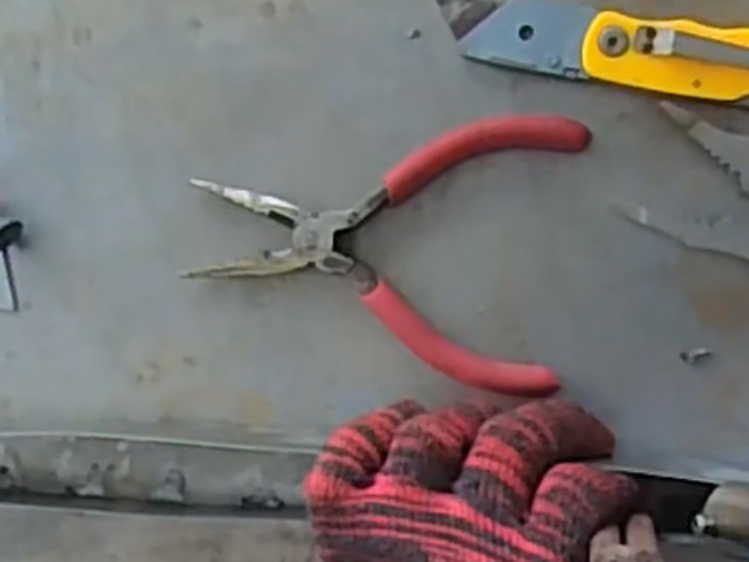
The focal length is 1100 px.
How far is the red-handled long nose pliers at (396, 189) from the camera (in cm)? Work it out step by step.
Edges: (186, 276), (591, 135)
Actual span parallel to the image plane: about 16.2 cm
Apparent span = sqrt((591 - 186)^2 + (276 - 135)^2) = 429 px
Depth = focal length * actual span / apparent span = 1100 * 16.2 / 429 = 41.5 cm
